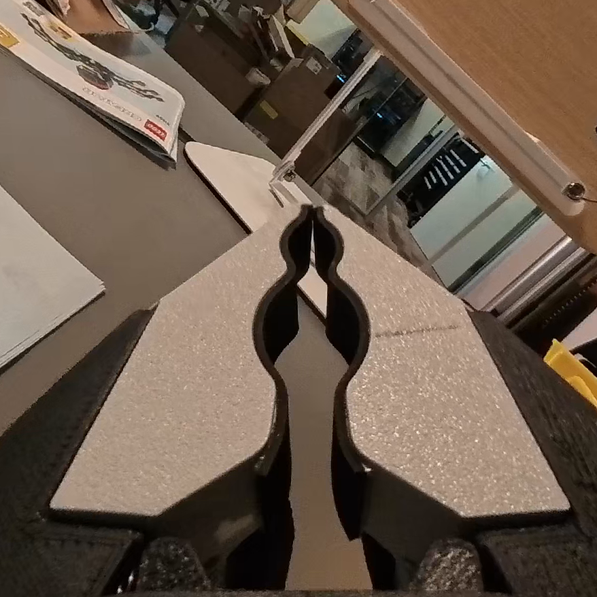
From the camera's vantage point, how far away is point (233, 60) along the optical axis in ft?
8.88

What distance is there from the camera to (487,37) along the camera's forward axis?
1.181ft

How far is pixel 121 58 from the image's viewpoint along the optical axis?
1.434 feet

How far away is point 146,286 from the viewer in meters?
0.25

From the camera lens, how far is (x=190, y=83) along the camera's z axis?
528 millimetres

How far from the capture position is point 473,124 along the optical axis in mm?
355

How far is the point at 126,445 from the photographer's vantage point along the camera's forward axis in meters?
0.07
